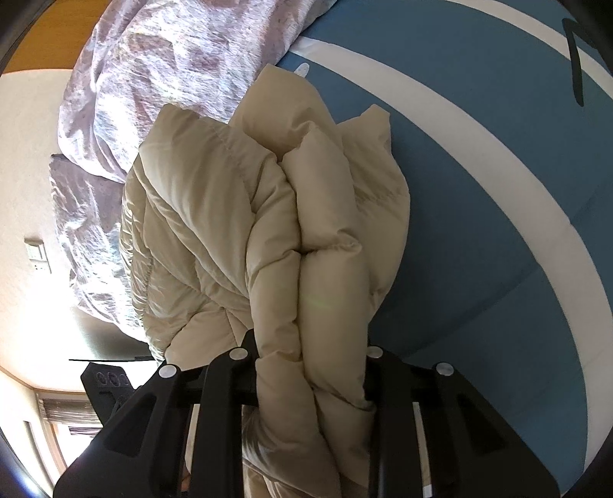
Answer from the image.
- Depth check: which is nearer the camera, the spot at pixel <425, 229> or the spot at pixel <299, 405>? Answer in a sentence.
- Of the spot at pixel <425, 229> and the spot at pixel <299, 405>, the camera is closer to the spot at pixel <299, 405>.
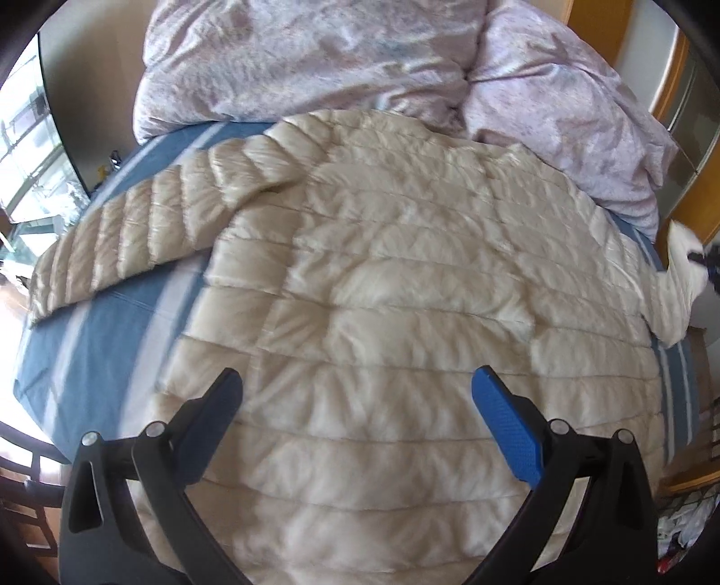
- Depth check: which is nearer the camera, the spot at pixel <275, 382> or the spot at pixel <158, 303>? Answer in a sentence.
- Of the spot at pixel <275, 382> and the spot at pixel <158, 303>, the camera is closer to the spot at pixel <275, 382>.
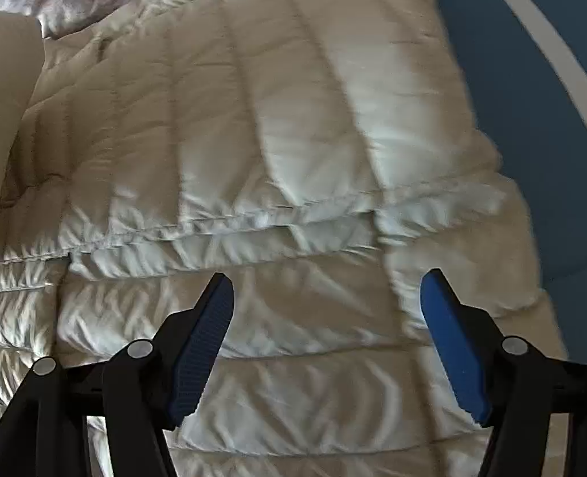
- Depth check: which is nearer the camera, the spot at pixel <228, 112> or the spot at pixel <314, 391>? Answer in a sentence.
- Of the spot at pixel <228, 112> and the spot at pixel <314, 391>, the camera is closer to the spot at pixel <314, 391>.
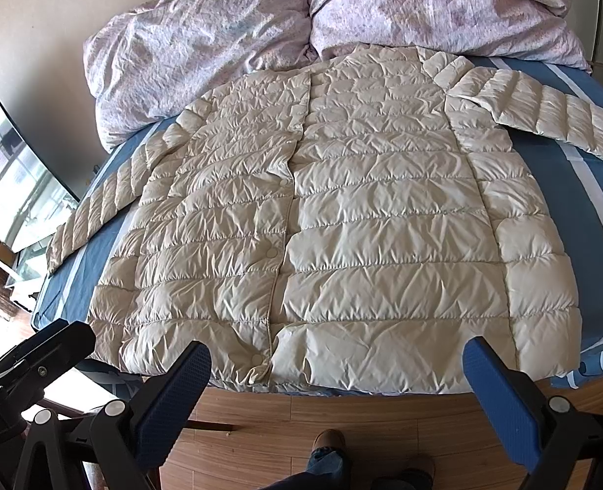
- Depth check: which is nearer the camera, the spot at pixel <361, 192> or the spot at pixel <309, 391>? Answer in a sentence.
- Of the spot at pixel <361, 192> and the spot at pixel <309, 391>, the camera is closer to the spot at pixel <309, 391>.
